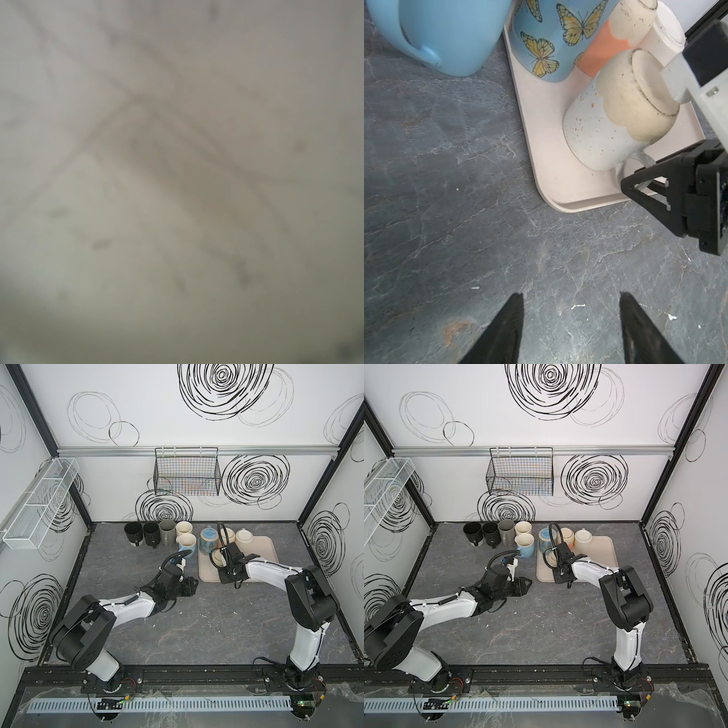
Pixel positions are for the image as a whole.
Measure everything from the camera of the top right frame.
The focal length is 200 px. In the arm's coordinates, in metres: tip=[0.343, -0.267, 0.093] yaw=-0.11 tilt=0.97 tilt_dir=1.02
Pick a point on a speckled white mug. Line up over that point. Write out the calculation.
Speckled white mug: pixel (616, 110)
Going straight down, the gripper lands at: (511, 290)
Offset right in the image ≈ 0.054 m
Offset up in the image ≈ 0.136 m
Image right, in the arm's axes = (cos(yaw), sin(yaw)) = (cos(-0.11), sin(-0.11)) = (0.994, -0.110)
Image up, in the arm's axes = (-sin(yaw), cos(yaw)) = (0.110, 0.994)
Move = offset right · image right + offset up · image up = 0.054 · (0.994, -0.110) + 0.136 · (0.110, 0.994) = (0.069, 0.129) m
Target = tip + move = (0.343, -0.267) + (0.069, 0.129) = (0.412, -0.138) m
Length of the move = √(0.069² + 0.129²) = 0.146 m
Lined up before moving (within 0.02 m)? 0.146 ≥ 0.02, so no
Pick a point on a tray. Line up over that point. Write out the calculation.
Tray: pixel (551, 176)
Going straight down, the gripper lands at: (511, 290)
Offset right in the image ≈ 0.028 m
Offset up in the image ≈ 0.098 m
Image right, in the arm's axes = (cos(yaw), sin(yaw)) = (cos(-0.11), sin(-0.11)) = (0.994, -0.110)
Image up, in the arm's axes = (-sin(yaw), cos(yaw)) = (0.110, 0.994)
Move = offset right · image right + offset up · image up = 0.028 · (0.994, -0.110) + 0.098 · (0.110, 0.994) = (0.039, 0.094) m
Target = tip + move = (0.343, -0.267) + (0.039, 0.094) = (0.382, -0.173) m
Length of the move = √(0.039² + 0.094²) = 0.102 m
Lined up before moving (within 0.02 m)? 0.102 ≥ 0.02, so no
